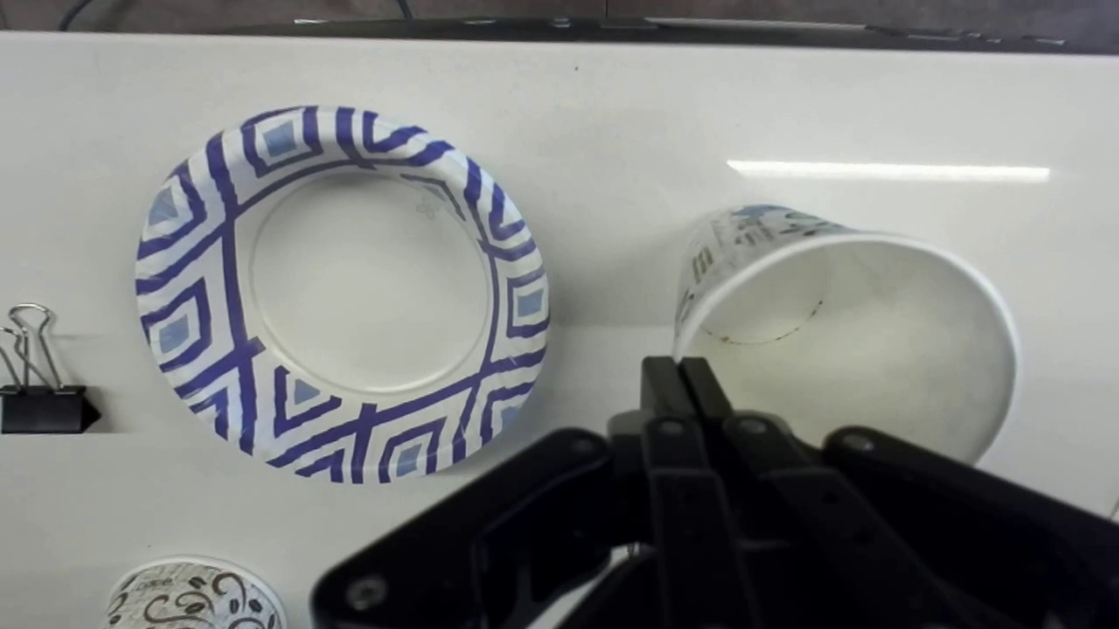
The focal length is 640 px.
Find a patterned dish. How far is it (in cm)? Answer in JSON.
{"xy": [355, 431], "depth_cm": 27.5}
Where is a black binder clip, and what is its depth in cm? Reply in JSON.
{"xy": [45, 409], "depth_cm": 27.3}
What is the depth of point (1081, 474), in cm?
33.1
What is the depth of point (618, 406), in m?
0.301
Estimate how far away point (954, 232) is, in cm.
27.5
